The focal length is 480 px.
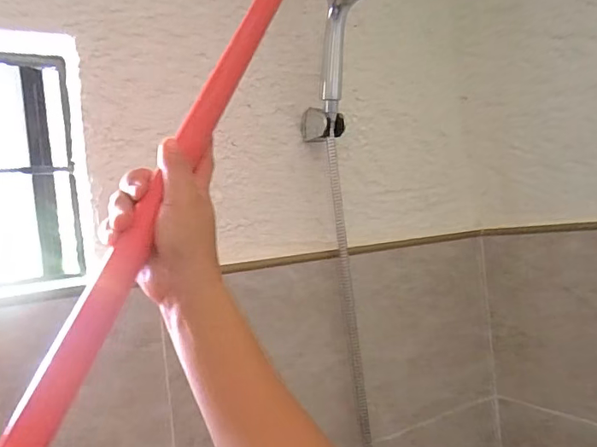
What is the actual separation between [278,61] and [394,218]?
0.325 m

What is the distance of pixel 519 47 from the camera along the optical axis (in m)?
0.802

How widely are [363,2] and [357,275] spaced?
0.432 metres

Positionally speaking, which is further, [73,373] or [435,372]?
[435,372]

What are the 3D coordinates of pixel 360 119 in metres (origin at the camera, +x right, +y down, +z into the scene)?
(0.102, -0.172, 0.792)

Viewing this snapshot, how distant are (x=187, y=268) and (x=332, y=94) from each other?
447 millimetres

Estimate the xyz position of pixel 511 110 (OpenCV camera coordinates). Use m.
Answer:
(0.360, -0.192, 0.833)

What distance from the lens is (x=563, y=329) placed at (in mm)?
769

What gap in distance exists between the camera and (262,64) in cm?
67.7

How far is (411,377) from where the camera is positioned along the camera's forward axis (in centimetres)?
80.0

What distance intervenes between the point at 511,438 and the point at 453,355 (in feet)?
0.648

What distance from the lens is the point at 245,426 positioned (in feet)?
1.052

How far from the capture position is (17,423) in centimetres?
26.2

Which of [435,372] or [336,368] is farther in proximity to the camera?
[435,372]

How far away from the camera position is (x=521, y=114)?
81.7cm

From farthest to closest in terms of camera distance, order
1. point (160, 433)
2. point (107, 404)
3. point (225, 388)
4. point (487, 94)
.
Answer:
point (487, 94), point (160, 433), point (107, 404), point (225, 388)

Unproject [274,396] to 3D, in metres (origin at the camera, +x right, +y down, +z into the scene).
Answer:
(-0.017, 0.119, 0.328)

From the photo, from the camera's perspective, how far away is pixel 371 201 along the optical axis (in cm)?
80.5

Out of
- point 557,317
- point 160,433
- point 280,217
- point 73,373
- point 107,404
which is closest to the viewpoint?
point 73,373

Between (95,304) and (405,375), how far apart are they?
1.999 feet

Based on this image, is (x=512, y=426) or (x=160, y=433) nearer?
(x=160, y=433)

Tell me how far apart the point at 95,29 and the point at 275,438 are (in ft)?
1.740

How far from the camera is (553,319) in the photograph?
0.781 metres
